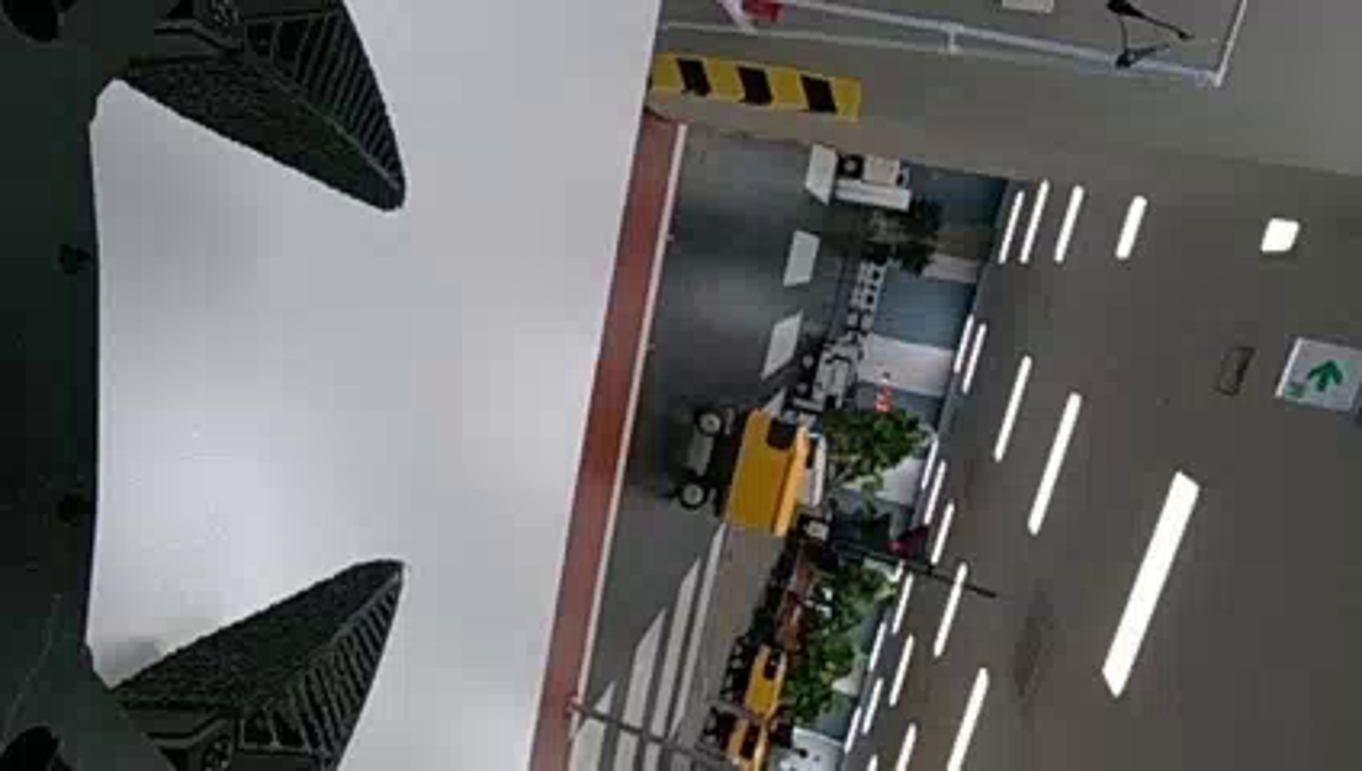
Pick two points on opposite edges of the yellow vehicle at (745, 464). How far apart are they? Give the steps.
Real size ~ 72.1 cm
Edges: (732, 521), (759, 412)
Size in the image = sqrt((759 - 732)**2 + (521 - 412)**2) = 112 px
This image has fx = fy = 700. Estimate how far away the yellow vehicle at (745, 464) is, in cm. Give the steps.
Distance = focal length * real size / size in the image = 700 * 72.1 / 112 = 450.6 cm
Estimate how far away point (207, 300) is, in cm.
24.0
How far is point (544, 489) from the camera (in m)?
0.550
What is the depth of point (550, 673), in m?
3.274
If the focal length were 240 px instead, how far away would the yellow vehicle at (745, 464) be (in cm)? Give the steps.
Distance = focal length * real size / size in the image = 240 * 72.1 / 112 = 154.5 cm
